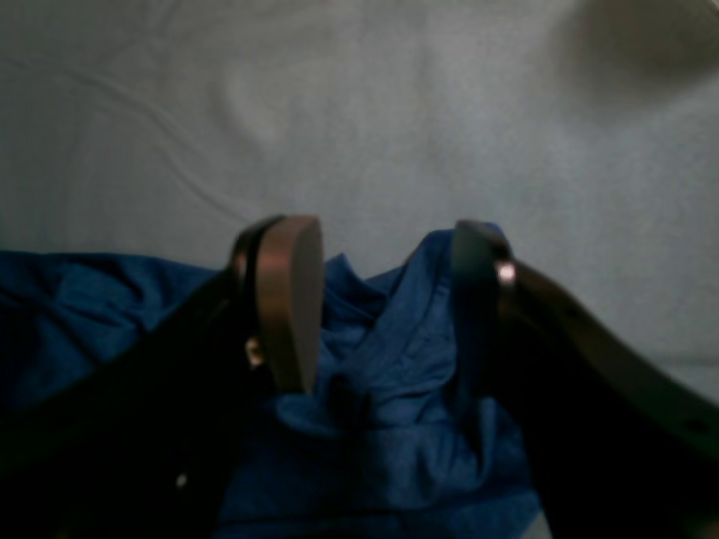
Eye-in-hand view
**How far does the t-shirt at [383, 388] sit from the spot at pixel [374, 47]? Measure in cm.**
approx. 19 centimetres

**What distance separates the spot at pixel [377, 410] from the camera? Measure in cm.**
approx. 18 centimetres

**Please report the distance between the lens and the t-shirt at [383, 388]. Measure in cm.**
approx. 18 centimetres

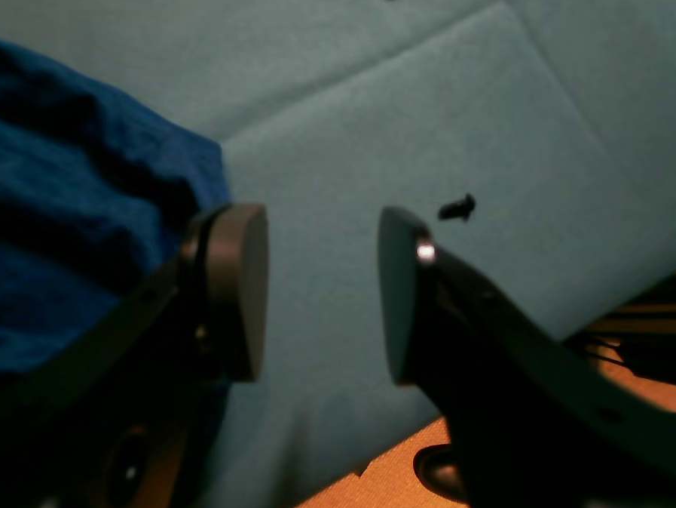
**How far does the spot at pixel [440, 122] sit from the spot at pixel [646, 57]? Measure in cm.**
approx. 13 centimetres

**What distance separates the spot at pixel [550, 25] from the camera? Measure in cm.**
approx. 24 centimetres

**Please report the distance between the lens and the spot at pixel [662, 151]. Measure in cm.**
approx. 23 centimetres

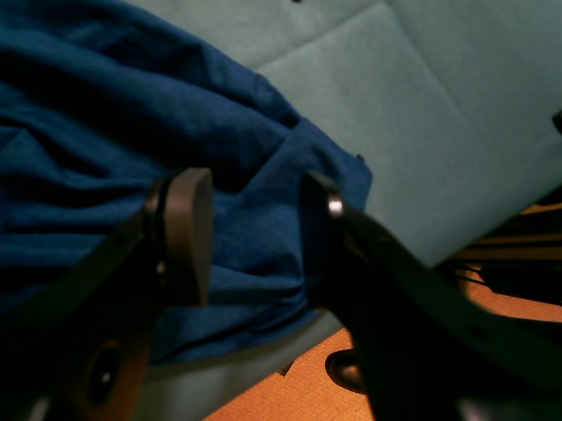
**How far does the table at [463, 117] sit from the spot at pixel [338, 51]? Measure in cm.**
approx. 10 centimetres

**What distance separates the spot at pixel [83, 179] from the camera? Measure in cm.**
approx. 16 centimetres

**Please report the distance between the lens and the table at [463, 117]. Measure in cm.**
approx. 23 centimetres

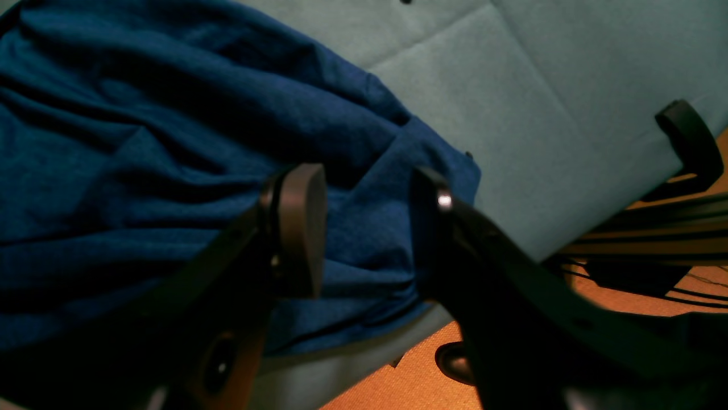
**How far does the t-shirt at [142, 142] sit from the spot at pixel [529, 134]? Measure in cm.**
approx. 23 centimetres

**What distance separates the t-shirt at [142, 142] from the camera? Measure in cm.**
approx. 16 centimetres

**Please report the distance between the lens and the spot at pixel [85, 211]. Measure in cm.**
approx. 15 centimetres

